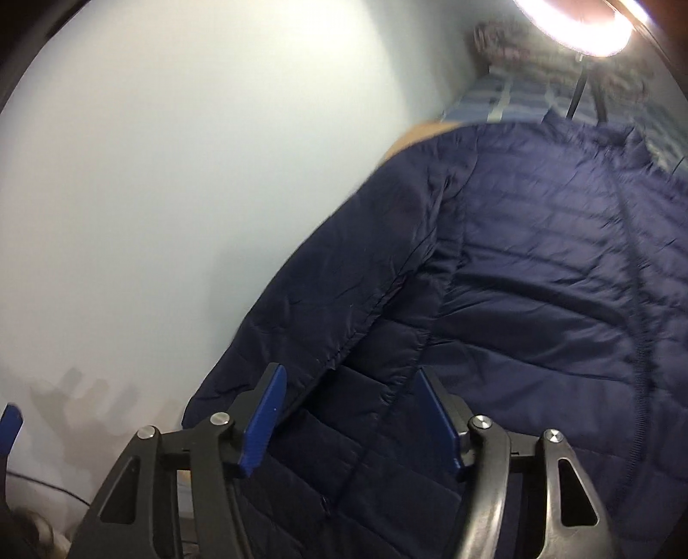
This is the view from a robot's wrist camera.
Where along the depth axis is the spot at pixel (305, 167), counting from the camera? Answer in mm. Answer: 368 mm.
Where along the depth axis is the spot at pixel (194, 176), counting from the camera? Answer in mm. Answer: 256 mm.
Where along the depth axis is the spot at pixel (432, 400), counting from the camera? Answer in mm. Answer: 85 mm.
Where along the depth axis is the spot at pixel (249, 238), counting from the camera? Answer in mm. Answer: 341 mm.
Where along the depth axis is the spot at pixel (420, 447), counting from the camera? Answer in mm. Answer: 150 mm.
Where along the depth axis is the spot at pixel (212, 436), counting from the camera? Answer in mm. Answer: 64 mm.
